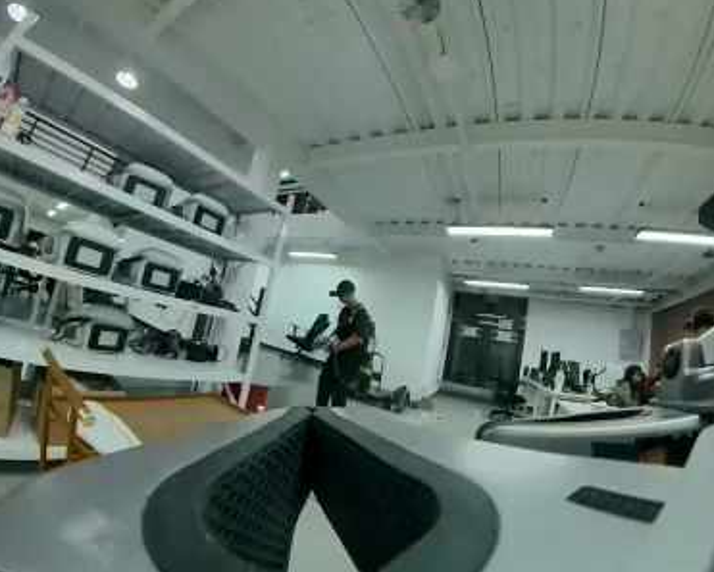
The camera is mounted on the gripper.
Looking through the camera, point (54, 193) is about 3.5 ft away.
Point (564, 305) sits deeper in the scene than point (229, 374), by 12.3 ft.
Ranking point (262, 208) and point (168, 405) by depth, the farther comes out as point (262, 208).
The camera depth at point (416, 259) is 17.4 ft.
Point (416, 259) and point (262, 208) sit about 12.1 ft from each other.
